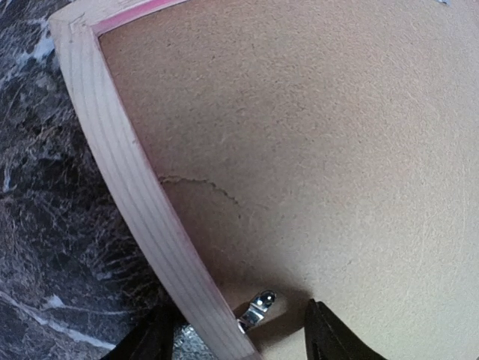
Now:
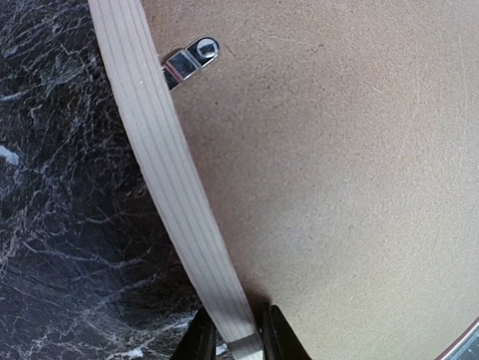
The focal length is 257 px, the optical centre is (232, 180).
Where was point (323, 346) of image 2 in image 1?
out of view
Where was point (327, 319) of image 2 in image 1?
out of view
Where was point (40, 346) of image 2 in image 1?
out of view
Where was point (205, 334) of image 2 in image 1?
on the gripper
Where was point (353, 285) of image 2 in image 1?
out of view
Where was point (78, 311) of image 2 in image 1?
out of view
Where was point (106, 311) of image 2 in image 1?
out of view
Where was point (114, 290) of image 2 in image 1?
out of view
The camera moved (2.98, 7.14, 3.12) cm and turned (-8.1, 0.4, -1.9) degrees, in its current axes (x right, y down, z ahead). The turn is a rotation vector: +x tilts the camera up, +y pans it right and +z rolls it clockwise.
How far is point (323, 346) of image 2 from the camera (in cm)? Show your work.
Match in image 1: out of view, so can't triangulate
Estimated depth ≈ 11.5 cm
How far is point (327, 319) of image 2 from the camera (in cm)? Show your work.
Match in image 1: out of view, so can't triangulate
Estimated depth ≈ 10.9 cm
